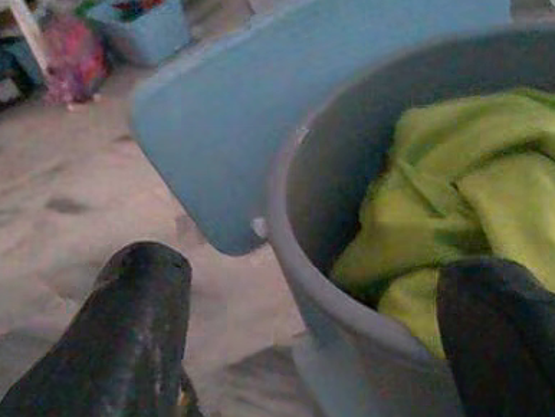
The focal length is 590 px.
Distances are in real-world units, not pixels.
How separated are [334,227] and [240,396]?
595mm

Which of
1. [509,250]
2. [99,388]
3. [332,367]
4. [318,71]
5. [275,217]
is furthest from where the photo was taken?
[332,367]

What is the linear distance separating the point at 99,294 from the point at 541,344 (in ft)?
0.190

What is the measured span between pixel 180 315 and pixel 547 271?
0.238m

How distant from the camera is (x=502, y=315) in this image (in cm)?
7.5

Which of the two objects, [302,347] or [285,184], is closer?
[285,184]

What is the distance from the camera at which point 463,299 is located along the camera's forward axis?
3.52 inches

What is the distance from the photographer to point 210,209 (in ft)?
1.671

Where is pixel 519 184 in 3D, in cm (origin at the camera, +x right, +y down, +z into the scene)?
(13.8, -1.3, 33.1)

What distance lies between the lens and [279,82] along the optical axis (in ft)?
1.629

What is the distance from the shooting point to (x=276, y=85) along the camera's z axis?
0.496m

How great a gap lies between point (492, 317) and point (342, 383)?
61.0cm

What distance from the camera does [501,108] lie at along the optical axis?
0.410 meters

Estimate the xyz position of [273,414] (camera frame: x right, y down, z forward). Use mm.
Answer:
(-7, 347, 947)

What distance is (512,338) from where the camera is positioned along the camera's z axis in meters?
0.072

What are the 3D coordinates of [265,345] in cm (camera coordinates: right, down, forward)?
(-2.4, 25.5, 105.3)

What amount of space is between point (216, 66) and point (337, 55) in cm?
11.2

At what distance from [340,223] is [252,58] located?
15.7 cm

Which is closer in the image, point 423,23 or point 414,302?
point 414,302

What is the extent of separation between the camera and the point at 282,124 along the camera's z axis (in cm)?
51.1

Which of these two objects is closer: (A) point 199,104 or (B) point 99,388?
(B) point 99,388

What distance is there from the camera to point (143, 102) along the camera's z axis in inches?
17.62

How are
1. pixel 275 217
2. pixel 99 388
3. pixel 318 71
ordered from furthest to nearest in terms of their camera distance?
pixel 318 71 > pixel 275 217 > pixel 99 388
